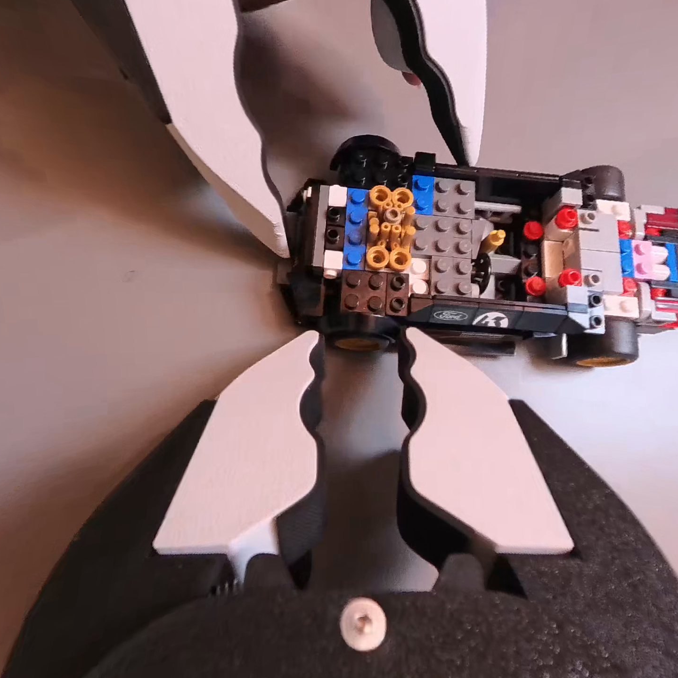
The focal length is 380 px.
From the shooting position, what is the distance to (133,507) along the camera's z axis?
0.070 metres

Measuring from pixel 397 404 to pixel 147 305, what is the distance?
0.354 ft

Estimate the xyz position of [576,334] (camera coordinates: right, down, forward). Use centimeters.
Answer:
(9.4, -0.1, 14.3)

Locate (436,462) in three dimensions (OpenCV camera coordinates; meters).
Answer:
(0.020, 0.026, 0.075)

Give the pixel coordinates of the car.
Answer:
(645,260)

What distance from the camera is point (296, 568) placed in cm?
13.4

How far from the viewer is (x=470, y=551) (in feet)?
0.199

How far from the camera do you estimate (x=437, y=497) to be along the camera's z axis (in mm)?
68

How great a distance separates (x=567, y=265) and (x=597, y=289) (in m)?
0.015

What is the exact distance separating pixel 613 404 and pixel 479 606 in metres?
0.141

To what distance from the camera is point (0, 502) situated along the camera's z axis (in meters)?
0.140

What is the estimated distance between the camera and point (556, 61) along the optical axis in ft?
0.631

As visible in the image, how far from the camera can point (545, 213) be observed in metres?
0.150

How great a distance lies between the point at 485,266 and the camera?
142 mm
